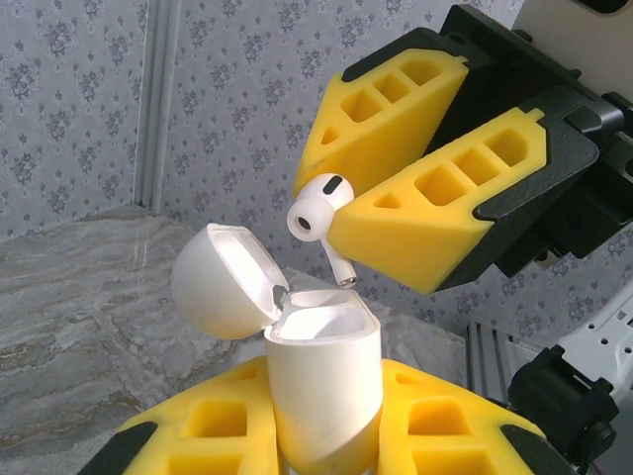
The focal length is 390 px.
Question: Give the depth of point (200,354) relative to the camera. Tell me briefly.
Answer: About 470 mm from the camera.

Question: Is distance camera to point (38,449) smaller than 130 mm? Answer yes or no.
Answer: no

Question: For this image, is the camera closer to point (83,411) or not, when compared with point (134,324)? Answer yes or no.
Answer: yes

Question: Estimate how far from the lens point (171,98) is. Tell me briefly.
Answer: About 729 mm from the camera.

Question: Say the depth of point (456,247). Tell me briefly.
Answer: I'd say 97 mm.

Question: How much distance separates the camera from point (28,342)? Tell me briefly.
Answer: Estimated at 417 mm.

